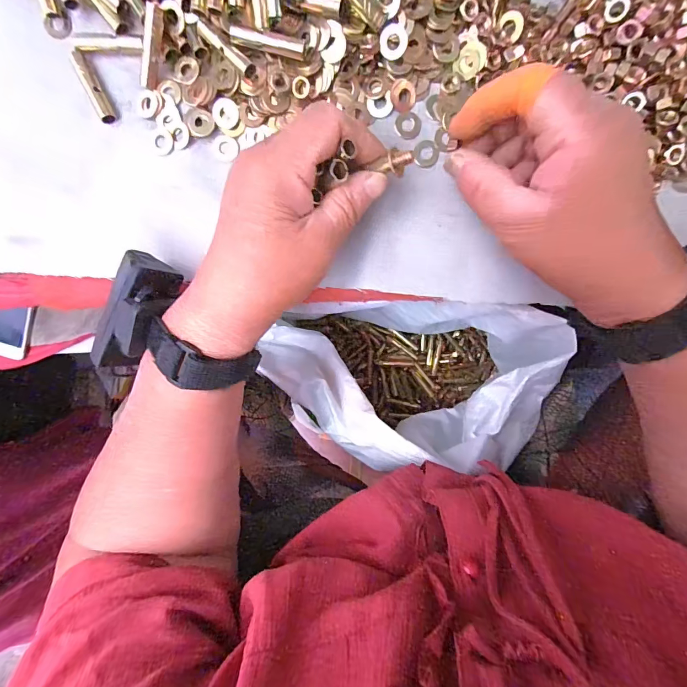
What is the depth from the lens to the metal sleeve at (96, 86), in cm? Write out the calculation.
Opposite edges: (75, 49), (112, 123)
True size across the view ≈ 5.3 cm
Size in pixels = √((112 - 75)² + (123 - 49)²) = 83 px
Focal length ≈ 370 px
Distance from the camera = focal length · true size / size in pixels = 370 · 5.3 / 83 = 23.6 cm
